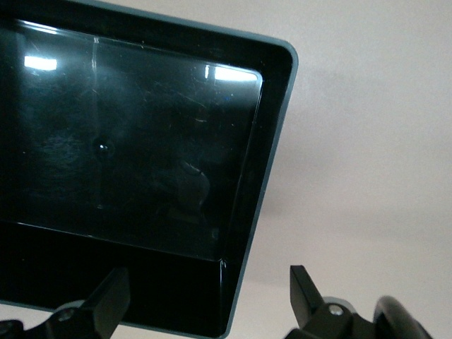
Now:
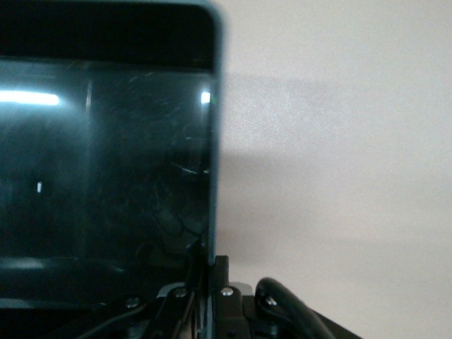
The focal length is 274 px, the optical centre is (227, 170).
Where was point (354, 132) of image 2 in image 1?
[365, 119]
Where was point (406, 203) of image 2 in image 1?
[404, 180]
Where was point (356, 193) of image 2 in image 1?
[362, 171]
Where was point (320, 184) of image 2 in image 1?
[332, 163]
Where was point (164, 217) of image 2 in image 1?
[203, 187]
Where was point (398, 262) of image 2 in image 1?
[393, 226]
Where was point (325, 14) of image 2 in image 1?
[348, 13]
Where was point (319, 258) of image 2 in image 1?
[328, 222]
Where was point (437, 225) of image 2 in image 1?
[429, 198]
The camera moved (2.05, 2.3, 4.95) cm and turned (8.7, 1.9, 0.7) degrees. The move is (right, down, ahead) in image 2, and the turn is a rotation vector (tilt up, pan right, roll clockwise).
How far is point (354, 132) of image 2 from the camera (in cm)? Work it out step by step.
Same point in image 1: (365, 119)
Lens distortion: small
With the camera's turn undone = (365, 119) rotated by (-8.7, -1.9, -0.7) degrees = (351, 160)
Shift in y = 160 - 132 = 28 px
Pixels from centre = 160 - 170 = -10 px
Depth = (focal length * move down - pixels from centre * move ahead) / shift = (274 * 2.3 - (-10) * 4.95) / 28 = (630.2 - (-49.5)) / 28 = 679.7 / 28 = 24.3 cm
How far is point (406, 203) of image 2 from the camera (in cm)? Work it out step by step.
Same point in image 1: (404, 180)
Lens distortion: small
With the camera's turn undone = (404, 180) rotated by (-8.7, -1.9, -0.7) degrees = (395, 219)
Shift in y = 219 - 203 = 16 px
Pixels from centre = 219 - 170 = 49 px
Depth = (focal length * move down - pixels from centre * move ahead) / shift = (274 * 2.3 - 49 * 4.95) / 16 = (630.2 - 242.55) / 16 = 387.65 / 16 = 24.2 cm
